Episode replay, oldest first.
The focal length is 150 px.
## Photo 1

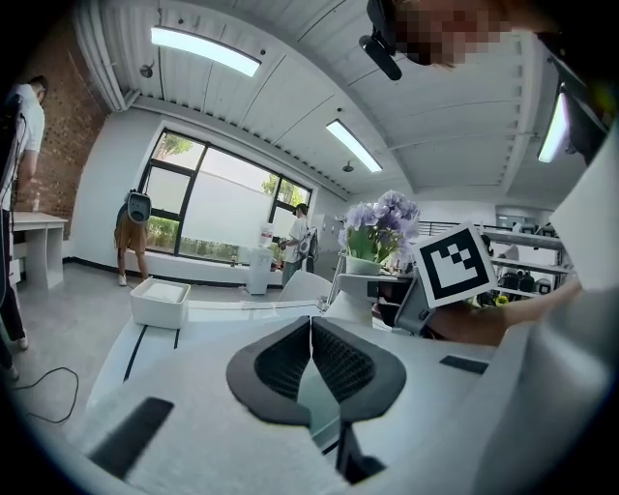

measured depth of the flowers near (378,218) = 0.201 m
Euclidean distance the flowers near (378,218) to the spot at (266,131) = 2.897 m
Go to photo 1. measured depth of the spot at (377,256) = 0.207 m
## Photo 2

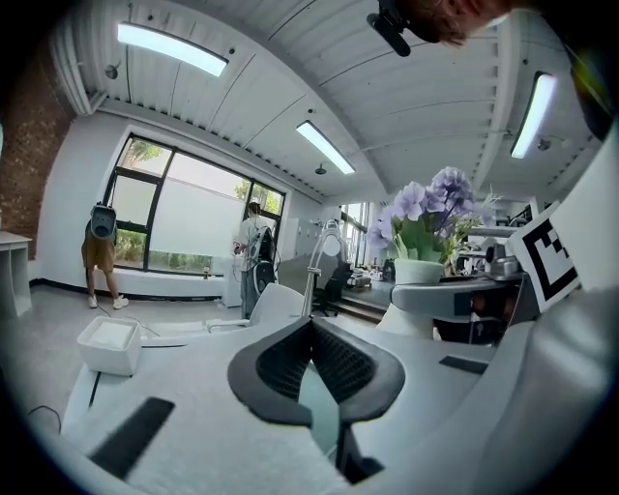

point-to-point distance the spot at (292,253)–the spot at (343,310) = 1.600 m
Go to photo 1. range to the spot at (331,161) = 2.797 m
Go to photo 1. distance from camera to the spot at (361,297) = 0.167 m
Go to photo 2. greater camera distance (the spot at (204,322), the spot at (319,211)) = the spot at (319,211)
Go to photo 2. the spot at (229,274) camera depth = 2.160 m
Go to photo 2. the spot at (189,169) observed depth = 2.011 m
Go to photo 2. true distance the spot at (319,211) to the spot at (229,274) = 3.061 m
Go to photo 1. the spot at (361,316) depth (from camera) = 0.193 m
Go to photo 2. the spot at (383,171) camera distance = 2.516 m
